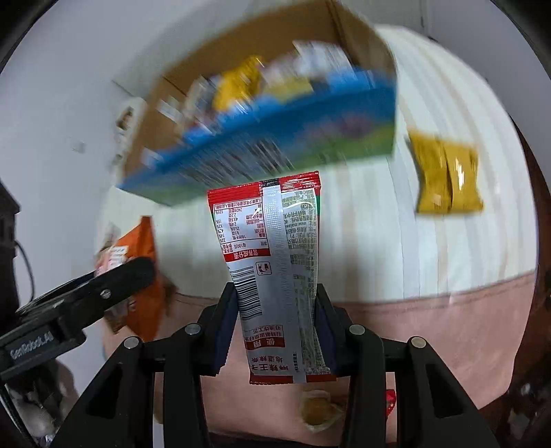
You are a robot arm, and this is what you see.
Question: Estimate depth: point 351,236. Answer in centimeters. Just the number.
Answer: 19.3

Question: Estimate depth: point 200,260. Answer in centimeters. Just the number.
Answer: 26.5

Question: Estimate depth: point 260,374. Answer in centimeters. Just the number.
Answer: 11.3

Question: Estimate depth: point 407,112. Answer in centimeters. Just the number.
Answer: 17.4

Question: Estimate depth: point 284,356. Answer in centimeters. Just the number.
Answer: 11.0

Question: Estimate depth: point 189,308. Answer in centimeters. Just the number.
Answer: 26.5

